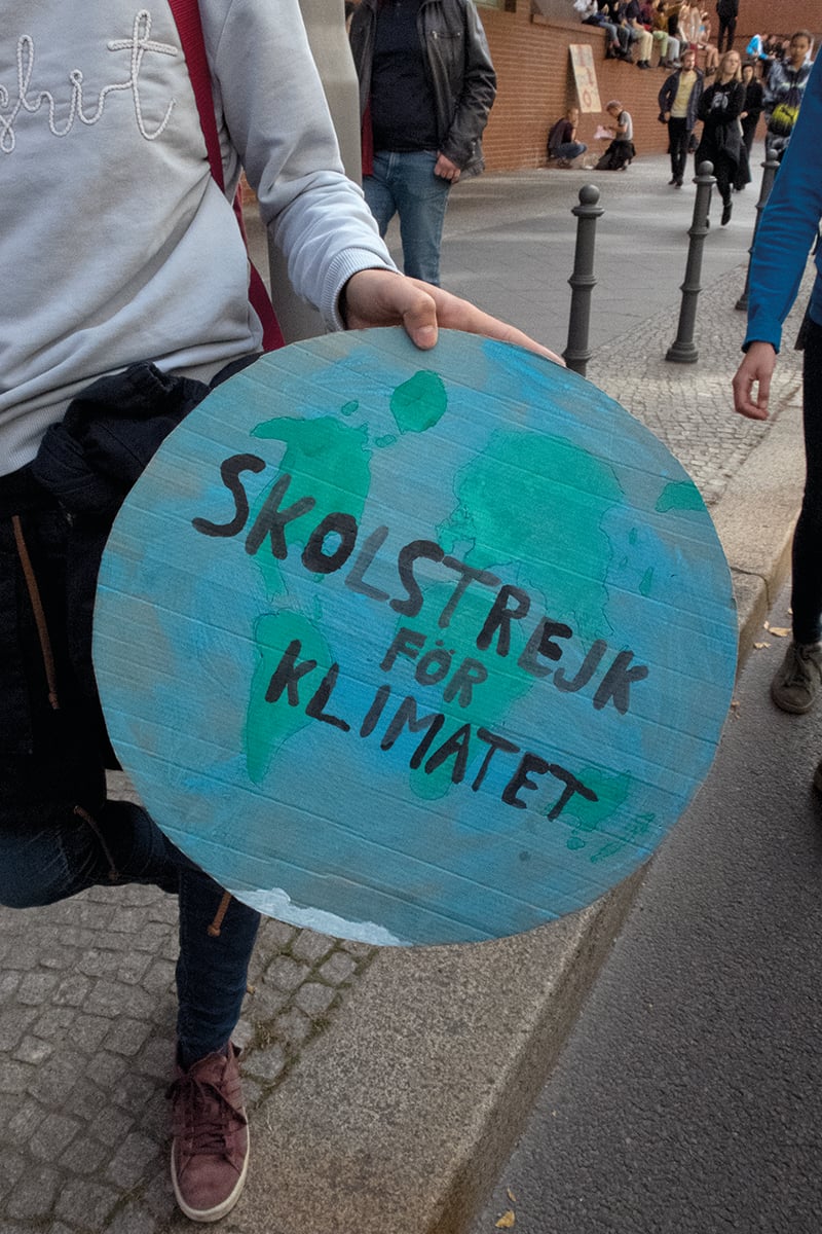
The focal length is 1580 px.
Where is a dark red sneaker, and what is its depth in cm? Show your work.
Position in the image: (209, 1136)
Edge pixels: (206, 1221), (211, 1054)
Size in the image = sqrt((211 - 206)^2 + (1221 - 1054)^2) = 167 px
Physical size ≈ 18.3 cm
Depth = focal length * physical size / size in the image = 1580 * 18.3 / 167 = 173.1 cm
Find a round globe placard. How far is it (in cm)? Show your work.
Position in the image: (415, 641)
Edge pixels: (100, 576), (726, 699)
Size in the image = sqrt((726 - 100)^2 + (699 - 576)^2) = 638 px
Physical size ≈ 60.7 cm
Depth = focal length * physical size / size in the image = 1580 * 60.7 / 638 = 150.3 cm
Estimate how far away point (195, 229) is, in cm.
155.9
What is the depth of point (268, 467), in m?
1.506
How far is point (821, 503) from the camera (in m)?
2.298
